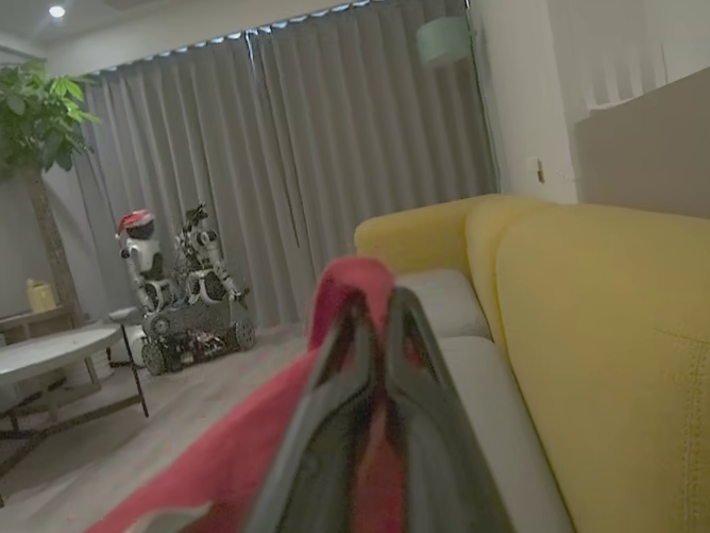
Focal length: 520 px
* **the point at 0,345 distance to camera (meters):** 2.64
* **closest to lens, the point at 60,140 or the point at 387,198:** point at 60,140
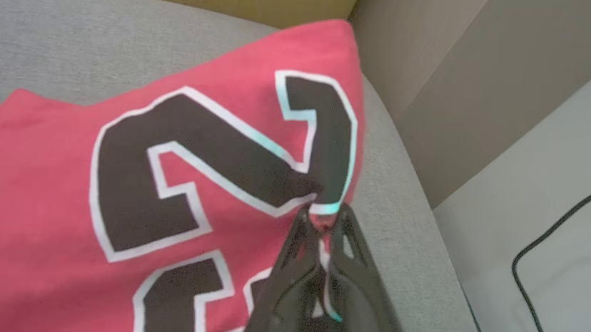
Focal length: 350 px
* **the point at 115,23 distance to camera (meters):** 0.29
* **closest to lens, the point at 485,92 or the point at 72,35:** point at 72,35
